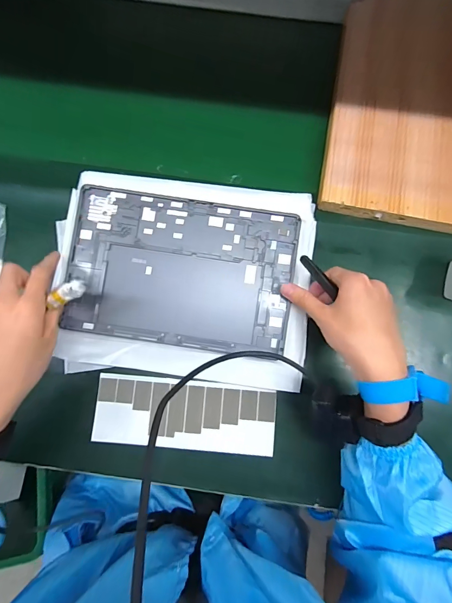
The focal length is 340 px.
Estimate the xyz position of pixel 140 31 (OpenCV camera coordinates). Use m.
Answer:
(-0.160, -0.502, 0.625)

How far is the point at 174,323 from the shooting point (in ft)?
1.265

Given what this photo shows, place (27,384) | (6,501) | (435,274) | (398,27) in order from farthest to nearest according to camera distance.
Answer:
(6,501), (398,27), (435,274), (27,384)

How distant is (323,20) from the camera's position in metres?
0.593

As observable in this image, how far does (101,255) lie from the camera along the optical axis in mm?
386

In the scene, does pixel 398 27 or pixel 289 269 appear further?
pixel 398 27

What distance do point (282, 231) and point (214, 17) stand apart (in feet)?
1.712

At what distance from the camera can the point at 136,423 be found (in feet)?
1.348

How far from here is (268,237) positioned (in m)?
0.389

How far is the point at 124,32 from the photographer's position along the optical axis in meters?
0.618

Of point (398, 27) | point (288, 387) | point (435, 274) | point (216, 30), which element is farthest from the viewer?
point (216, 30)

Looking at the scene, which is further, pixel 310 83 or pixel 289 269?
pixel 310 83

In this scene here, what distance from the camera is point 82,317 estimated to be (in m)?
0.382

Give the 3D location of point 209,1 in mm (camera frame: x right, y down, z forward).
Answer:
(-30, -548, 616)

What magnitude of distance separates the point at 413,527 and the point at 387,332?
17.0 cm

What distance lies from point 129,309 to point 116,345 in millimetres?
43

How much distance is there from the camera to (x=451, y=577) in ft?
0.996

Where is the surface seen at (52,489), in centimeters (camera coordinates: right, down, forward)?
(-27.9, 30.2, 54.0)

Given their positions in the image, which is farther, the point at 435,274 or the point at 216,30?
the point at 216,30

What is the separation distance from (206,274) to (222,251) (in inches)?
1.30

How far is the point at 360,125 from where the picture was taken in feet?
1.483

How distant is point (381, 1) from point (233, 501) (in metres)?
0.764

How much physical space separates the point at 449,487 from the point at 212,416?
256 mm
